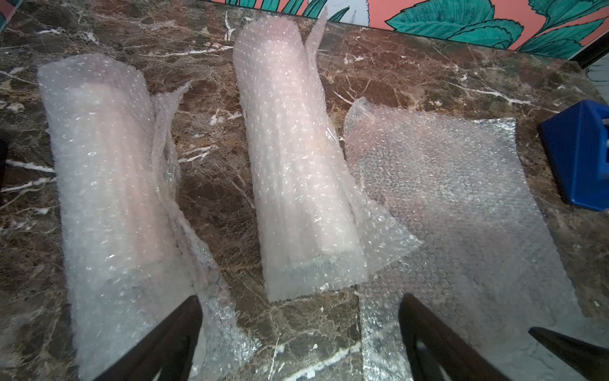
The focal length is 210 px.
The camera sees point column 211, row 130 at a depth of 0.282 metres.
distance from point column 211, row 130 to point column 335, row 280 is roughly 0.231 metres
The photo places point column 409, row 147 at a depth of 0.327 metres.
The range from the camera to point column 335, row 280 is 0.155 metres.
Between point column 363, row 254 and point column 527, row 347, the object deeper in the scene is point column 527, row 347.
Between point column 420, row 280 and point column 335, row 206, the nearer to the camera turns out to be point column 335, row 206.
